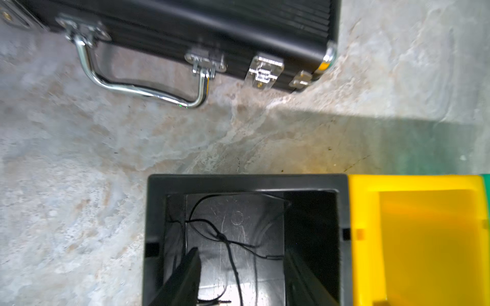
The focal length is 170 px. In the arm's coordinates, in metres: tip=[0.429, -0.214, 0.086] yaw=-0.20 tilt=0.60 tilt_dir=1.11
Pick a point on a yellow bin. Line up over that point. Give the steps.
Yellow bin: at (421, 259)
Where the gripper would land: (226, 223)
Offset right in the picture ≈ 0.182 m
Offset up in the picture ≈ -0.033 m
Picture right, in the arm's axes = (cos(yaw), sin(yaw)) = (cos(-0.20), sin(-0.20)) = (0.980, -0.199)
Picture up, in the arm's axes = (-sin(yaw), cos(yaw)) = (0.199, 0.980)
Move = offset right × picture right + offset up × picture up = 0.182 × (0.980, -0.199) + (-0.033) × (0.199, 0.980) = (0.172, -0.069) m
Target = tip + move = (0.429, -0.214) + (0.172, -0.069) = (0.601, -0.283) m
Length of the move = √(0.172² + (-0.069)²) = 0.185 m
Lined up before the move (within 0.02 m)? 0.185 ≥ 0.02, so no
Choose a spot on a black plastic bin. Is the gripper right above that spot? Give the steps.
Black plastic bin: at (303, 223)
Where the gripper would land: (226, 223)
Offset right in the picture ≈ 0.060 m
Offset up in the picture ≈ 0.004 m
Picture right, in the arm's axes = (cos(yaw), sin(yaw)) = (cos(-0.20), sin(-0.20)) = (0.980, -0.199)
Picture up, in the arm's axes = (-sin(yaw), cos(yaw)) = (0.199, 0.980)
Move = offset right × picture right + offset up × picture up = 0.060 × (0.980, -0.199) + 0.004 × (0.199, 0.980) = (0.060, -0.008) m
Target = tip + move = (0.429, -0.214) + (0.060, -0.008) = (0.489, -0.222) m
Length of the move = √(0.060² + (-0.008)²) = 0.061 m
Lined up (within 0.02 m)? 0.061 ≥ 0.02, so no
